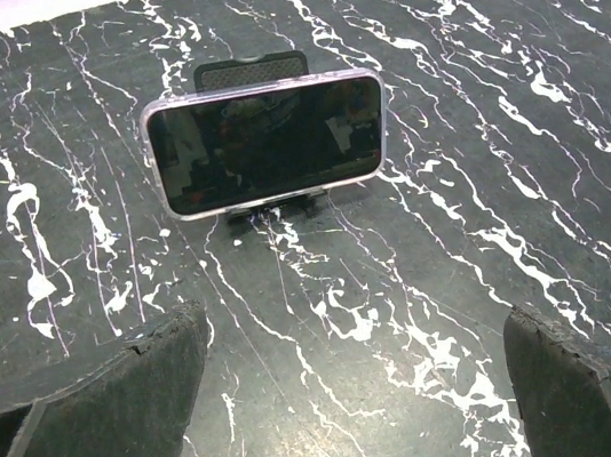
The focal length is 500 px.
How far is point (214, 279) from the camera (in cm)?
32.0
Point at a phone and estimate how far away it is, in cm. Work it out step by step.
Location: (252, 146)
Opposite edges: (152, 163), (385, 126)
Span in pixels = sqrt((385 - 152)**2 + (163 - 126)**2) = 236 px
True span ~ 14.9 cm
Depth = focal length * true span / span in pixels = 500 * 14.9 / 236 = 31.6 cm
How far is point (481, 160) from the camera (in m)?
0.406
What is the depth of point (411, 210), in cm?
36.9
